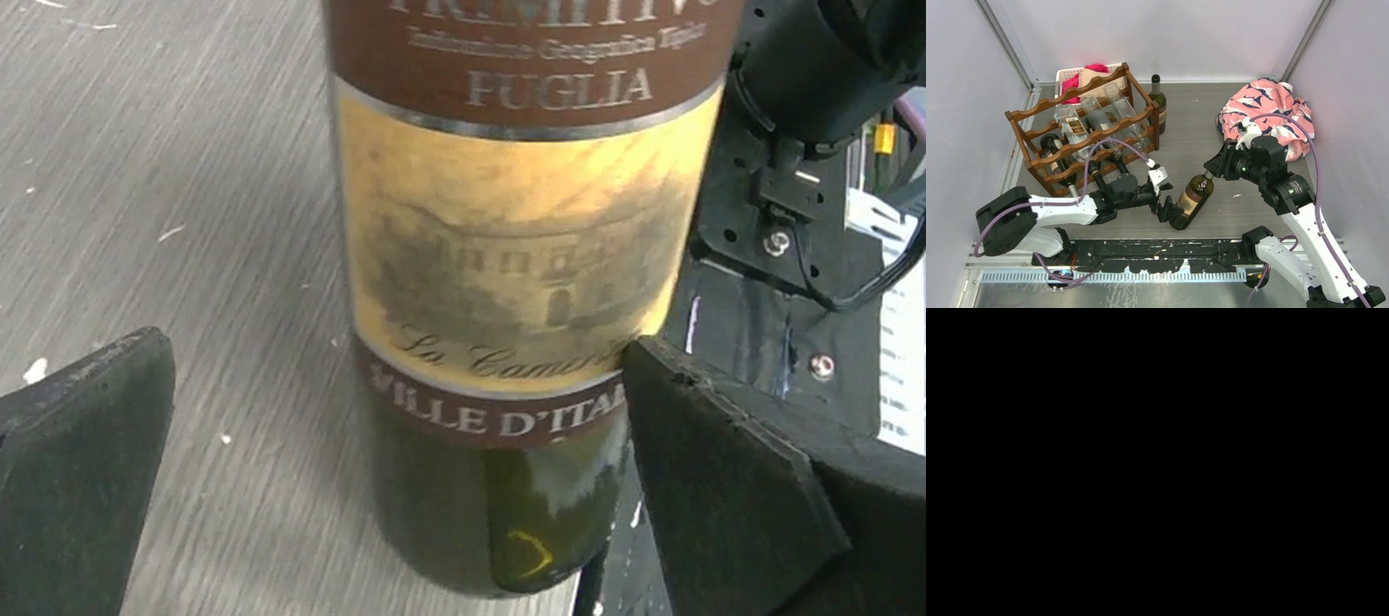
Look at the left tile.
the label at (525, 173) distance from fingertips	49 millimetres
